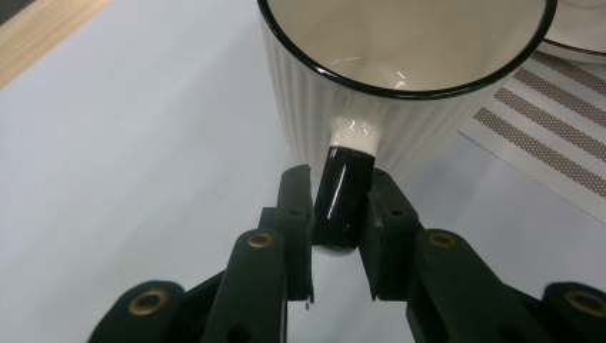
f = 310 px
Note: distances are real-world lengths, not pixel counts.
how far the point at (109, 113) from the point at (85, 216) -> 0.079 m.
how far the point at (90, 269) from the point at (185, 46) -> 0.177 m.
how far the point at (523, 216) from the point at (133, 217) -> 0.248 m.
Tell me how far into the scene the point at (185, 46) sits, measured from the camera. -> 0.249 m.
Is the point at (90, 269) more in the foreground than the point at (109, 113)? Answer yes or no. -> Yes.
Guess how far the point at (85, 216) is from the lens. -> 0.209 m.
